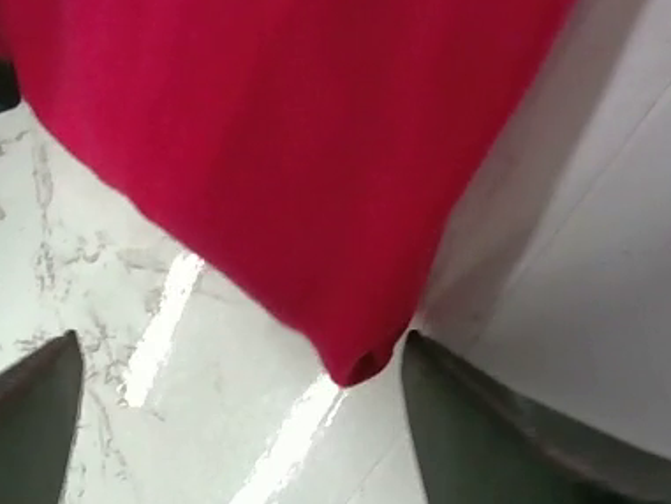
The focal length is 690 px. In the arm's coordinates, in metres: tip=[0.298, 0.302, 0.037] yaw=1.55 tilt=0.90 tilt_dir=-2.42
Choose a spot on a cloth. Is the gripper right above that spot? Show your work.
Cloth: at (282, 36)
Where the gripper would land: (283, 336)
Error right in the picture ≈ 0.005 m
Error up in the picture ≈ 0.066 m
Picture right, in the arm's axes = (cos(yaw), sin(yaw)) = (cos(1.55), sin(1.55)) = (0.021, 1.000)
Picture up, in the arm's axes = (-sin(yaw), cos(yaw)) = (-1.000, 0.021)
Move = error right * picture right + error up * picture up = 0.005 * (0.021, 1.000) + 0.066 * (-1.000, 0.021) = (-0.066, 0.006) m
New position = tip + move = (0.298, 0.302) + (-0.066, 0.006) = (0.232, 0.308) m
Distance to move = sqrt((-0.066)^2 + 0.006^2) = 0.066 m
Lined up (within 0.02 m)? 0.066 >= 0.02, so no
